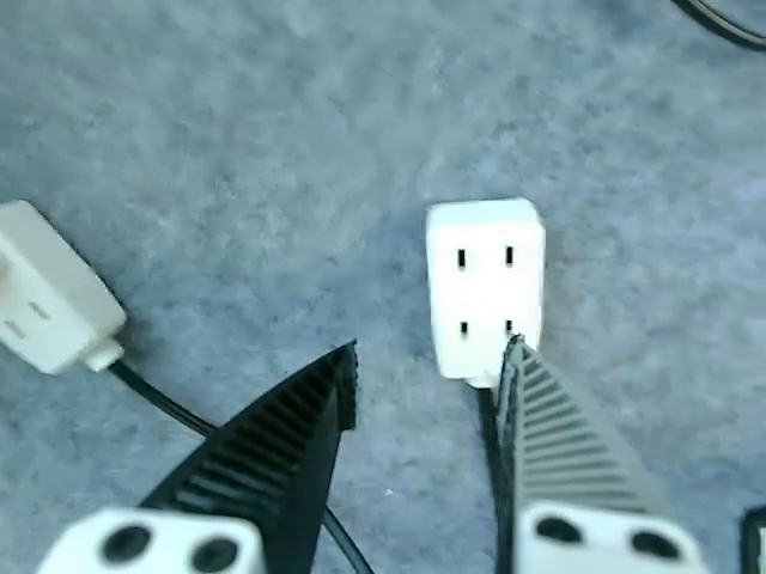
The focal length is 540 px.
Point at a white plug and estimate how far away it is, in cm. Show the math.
Position in the image: (485, 245)
Opposite edges: (430, 292), (541, 292)
Apparent size = 541 - 430 = 111 px
Physical size ≈ 3.2 cm
Distance from the camera = focal length * physical size / apparent size = 540 * 3.2 / 111 = 15.6 cm
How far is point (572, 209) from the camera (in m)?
0.16
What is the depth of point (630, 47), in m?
0.14
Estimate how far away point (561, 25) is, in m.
0.14
